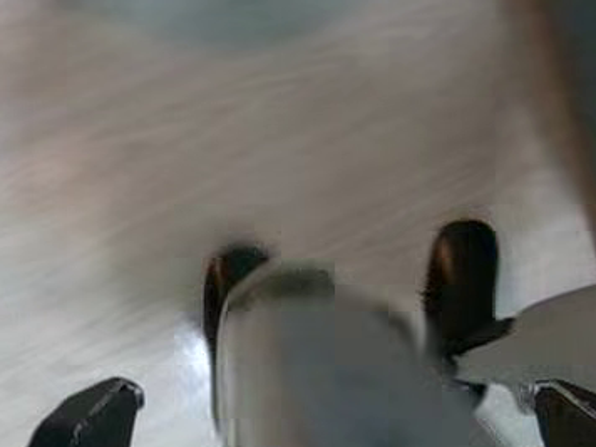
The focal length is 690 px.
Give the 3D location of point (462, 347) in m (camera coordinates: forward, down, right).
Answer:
(0.529, 0.098, 0.129)

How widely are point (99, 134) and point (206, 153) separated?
0.319ft

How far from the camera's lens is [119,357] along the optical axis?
24.29 inches

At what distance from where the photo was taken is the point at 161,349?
24.39 inches

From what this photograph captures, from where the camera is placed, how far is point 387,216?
642 millimetres

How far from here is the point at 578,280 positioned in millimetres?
661

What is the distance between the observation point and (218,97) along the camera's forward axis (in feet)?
2.034

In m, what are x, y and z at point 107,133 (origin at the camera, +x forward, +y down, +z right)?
(0.615, -0.081, -0.171)

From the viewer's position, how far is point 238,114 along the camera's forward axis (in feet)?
2.038

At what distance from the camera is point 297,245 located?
0.629m

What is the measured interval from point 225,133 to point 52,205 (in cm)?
16.9

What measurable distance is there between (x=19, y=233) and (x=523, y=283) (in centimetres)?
47.5

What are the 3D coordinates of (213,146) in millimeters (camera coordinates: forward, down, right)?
(619, -69, -76)

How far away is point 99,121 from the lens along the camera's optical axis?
61.5cm

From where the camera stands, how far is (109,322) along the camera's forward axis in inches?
24.22
